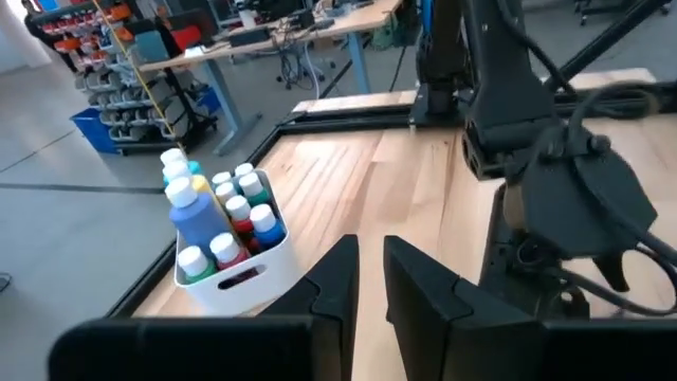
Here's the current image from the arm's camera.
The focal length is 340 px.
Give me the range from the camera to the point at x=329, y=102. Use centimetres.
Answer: Its depth is about 87.3 centimetres.
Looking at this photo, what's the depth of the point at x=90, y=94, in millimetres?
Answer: It's about 3010 millimetres away.
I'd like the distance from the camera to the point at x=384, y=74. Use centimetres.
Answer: That's 324.6 centimetres.
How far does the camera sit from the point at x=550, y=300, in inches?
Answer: About 9.3 inches.
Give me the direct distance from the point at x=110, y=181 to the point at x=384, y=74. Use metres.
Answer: That's roughly 2.625 metres.
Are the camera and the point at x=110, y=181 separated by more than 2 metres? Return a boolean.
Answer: true
